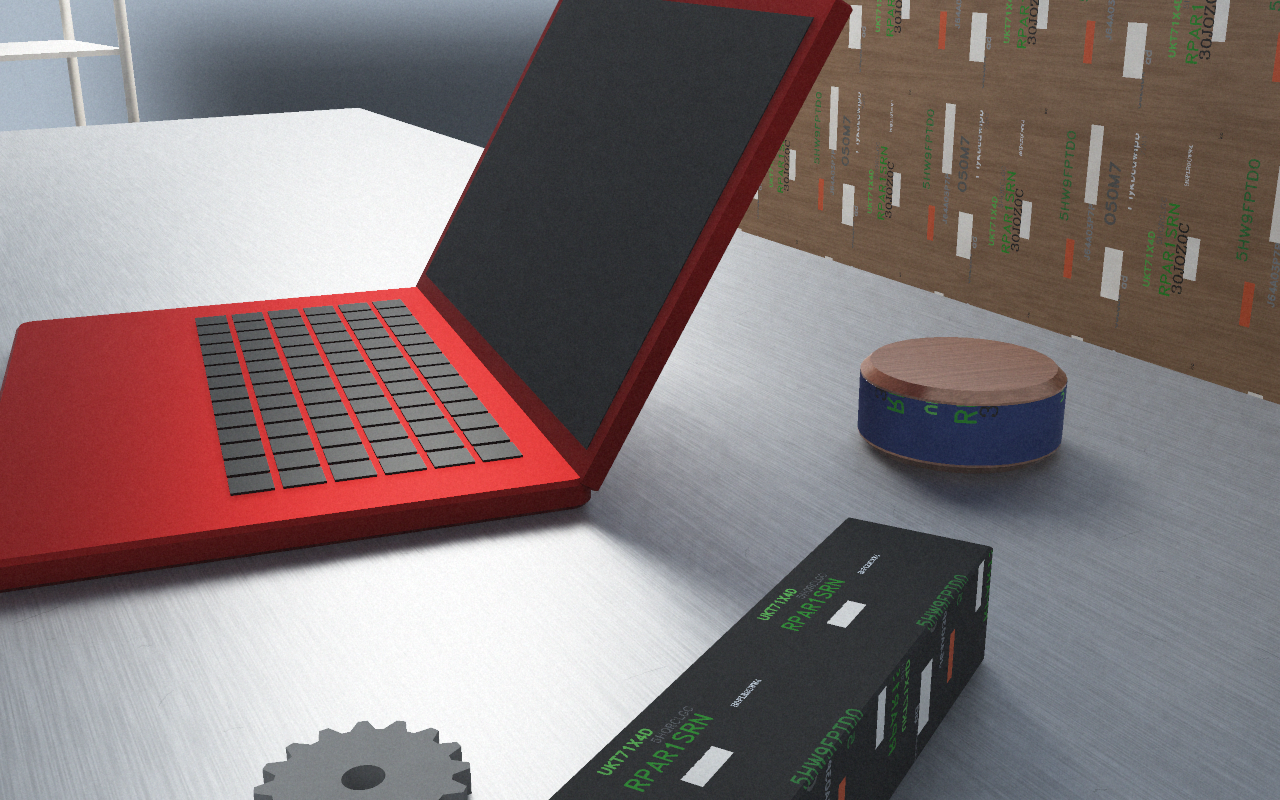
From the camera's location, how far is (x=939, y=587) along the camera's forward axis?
0.374m

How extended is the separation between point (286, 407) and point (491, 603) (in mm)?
195

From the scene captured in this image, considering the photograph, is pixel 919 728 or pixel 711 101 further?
pixel 711 101

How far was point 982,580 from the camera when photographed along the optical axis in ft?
1.293

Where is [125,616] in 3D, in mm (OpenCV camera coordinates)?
(-165, 70, 442)

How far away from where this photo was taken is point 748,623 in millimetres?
355

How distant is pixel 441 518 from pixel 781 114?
192mm

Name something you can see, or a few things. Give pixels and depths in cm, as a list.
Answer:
- laptop (441, 359): 66.4 cm

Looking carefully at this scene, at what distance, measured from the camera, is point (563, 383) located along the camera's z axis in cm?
56.7

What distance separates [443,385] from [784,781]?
0.368 meters

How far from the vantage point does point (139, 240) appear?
995 mm

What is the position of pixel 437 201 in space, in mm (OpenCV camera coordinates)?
(-167, -163, 1132)

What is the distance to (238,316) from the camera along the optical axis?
2.436 ft

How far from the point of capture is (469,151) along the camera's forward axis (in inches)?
54.88

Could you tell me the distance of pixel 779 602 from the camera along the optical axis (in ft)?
1.202

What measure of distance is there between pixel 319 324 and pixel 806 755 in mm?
489

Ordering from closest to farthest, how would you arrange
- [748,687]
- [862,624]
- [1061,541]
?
[748,687], [862,624], [1061,541]

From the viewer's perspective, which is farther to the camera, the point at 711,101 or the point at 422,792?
the point at 711,101
